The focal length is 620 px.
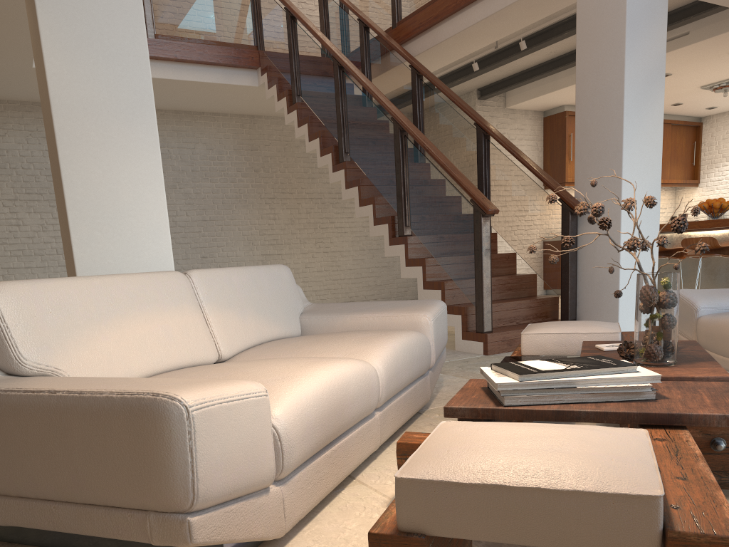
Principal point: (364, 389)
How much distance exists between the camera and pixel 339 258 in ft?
32.6

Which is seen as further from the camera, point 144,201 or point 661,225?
point 661,225

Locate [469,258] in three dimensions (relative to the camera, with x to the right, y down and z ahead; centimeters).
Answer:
(79, -98, 468)

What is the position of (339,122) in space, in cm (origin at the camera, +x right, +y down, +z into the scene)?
(-24, -257, 599)

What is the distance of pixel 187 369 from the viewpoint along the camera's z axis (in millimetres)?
2185

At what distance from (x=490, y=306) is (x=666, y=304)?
2.83m

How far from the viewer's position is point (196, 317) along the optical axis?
242 centimetres

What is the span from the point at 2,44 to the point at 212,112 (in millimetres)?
3270

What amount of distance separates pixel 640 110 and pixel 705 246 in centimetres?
345

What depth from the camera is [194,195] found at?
28.5 ft

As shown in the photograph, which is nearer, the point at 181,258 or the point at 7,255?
the point at 7,255

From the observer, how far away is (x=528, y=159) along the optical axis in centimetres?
522

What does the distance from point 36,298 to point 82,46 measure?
1.59m

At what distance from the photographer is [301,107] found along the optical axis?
6.69m

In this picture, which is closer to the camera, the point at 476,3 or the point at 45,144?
the point at 476,3

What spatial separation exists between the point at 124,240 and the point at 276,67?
513 cm

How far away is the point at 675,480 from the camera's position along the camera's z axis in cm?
106

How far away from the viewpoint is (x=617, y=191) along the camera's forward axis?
458 cm

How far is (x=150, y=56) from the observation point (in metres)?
6.80

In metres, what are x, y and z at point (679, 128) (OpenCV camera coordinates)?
(5.39, -4.46, 10.63)

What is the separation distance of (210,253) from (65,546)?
7.68 meters

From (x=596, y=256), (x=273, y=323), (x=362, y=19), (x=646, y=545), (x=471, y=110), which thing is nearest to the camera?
(x=646, y=545)

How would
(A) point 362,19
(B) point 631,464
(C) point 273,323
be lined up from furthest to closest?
(A) point 362,19
(C) point 273,323
(B) point 631,464
